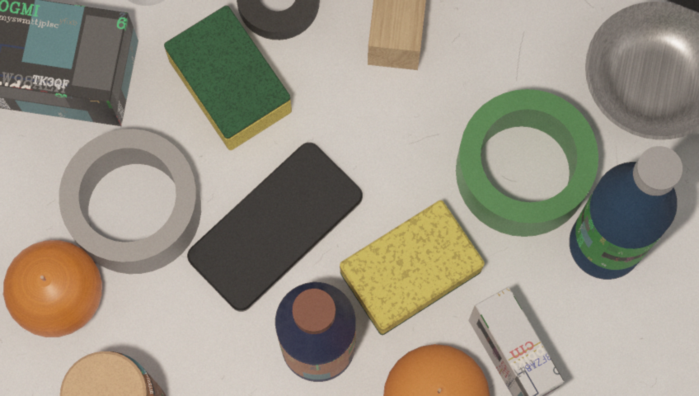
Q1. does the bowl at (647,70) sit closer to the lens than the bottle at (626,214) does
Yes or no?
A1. no

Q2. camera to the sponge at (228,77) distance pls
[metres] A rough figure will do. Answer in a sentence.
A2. It's roughly 1.3 meters from the lens.

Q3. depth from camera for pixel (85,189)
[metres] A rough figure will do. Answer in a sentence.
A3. I'd estimate 1.3 meters.

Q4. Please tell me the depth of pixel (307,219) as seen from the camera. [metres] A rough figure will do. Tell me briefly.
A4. Maybe 1.3 meters.

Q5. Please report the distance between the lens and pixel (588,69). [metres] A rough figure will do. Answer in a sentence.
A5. Pixel (588,69) sits about 1.3 meters away.

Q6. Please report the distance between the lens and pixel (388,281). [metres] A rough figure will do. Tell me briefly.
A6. Somewhere near 1.2 meters.

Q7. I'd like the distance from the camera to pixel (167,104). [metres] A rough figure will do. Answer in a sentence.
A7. The depth is 1.3 meters.

